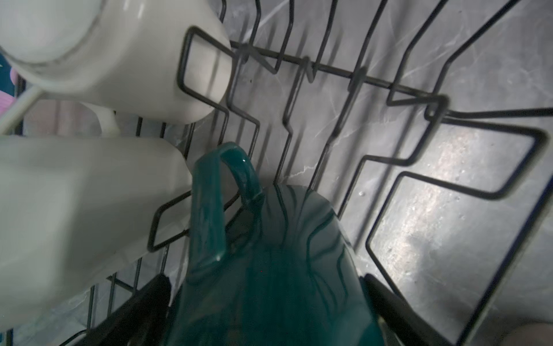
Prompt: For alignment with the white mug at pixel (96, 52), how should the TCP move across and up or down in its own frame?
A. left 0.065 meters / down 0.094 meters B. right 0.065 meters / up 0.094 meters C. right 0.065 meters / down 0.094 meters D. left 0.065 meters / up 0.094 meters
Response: D

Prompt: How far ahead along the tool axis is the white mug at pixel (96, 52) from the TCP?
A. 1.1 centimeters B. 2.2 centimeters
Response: B

